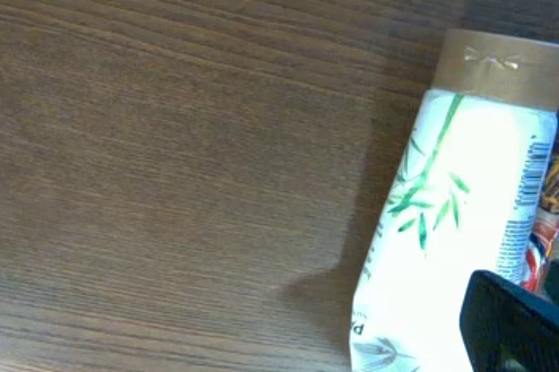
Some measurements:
Q: How far are the gripper fingertips from the barcode? Roughly is fine. Spell it out.
A: Seven inches
